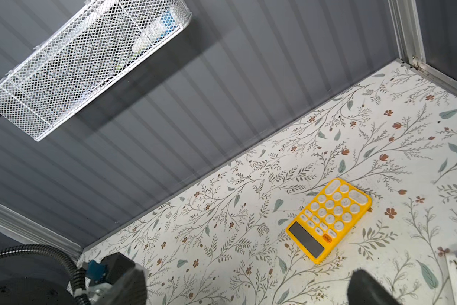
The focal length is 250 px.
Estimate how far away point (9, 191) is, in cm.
73.2
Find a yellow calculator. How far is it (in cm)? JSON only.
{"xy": [325, 220], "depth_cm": 43.0}
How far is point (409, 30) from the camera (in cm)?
57.5
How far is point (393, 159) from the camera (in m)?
0.448
